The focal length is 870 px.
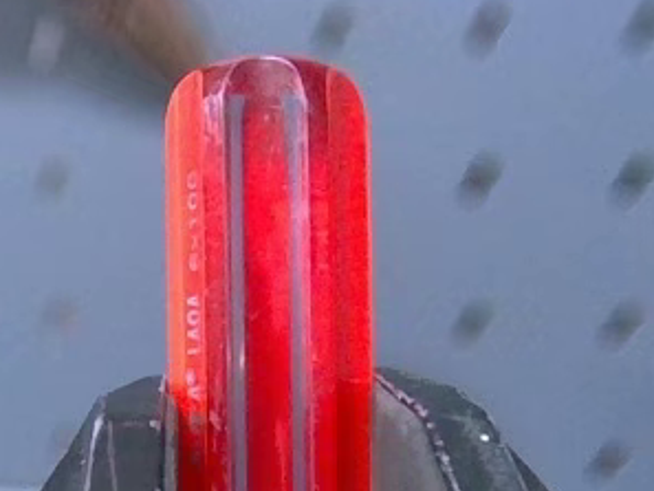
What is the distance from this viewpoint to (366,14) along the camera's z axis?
0.146 m

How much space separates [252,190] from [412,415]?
0.029 m

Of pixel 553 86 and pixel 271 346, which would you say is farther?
pixel 553 86

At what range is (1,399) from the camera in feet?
0.481

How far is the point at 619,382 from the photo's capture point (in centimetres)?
15.7

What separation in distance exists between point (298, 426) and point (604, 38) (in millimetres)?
90

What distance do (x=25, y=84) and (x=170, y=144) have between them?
2.17 inches

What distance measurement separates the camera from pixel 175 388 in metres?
0.093

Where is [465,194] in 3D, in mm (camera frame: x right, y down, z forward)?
(23, -8, 151)

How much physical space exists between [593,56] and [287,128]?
7.4 cm

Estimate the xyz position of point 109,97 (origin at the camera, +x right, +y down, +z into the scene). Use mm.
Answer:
(-36, -25, 143)

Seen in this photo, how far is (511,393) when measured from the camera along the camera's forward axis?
0.155 metres

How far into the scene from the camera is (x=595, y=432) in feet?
0.516

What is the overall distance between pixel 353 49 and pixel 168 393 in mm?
75

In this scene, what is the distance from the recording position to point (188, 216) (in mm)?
96

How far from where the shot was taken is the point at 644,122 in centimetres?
15.1

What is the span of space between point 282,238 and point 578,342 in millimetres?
79

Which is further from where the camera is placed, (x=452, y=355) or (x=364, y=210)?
(x=452, y=355)

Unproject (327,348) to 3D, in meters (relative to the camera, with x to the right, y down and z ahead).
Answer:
(0.000, 0.011, 0.094)

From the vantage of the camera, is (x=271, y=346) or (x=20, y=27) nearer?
(x=271, y=346)

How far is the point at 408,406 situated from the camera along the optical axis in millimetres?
90
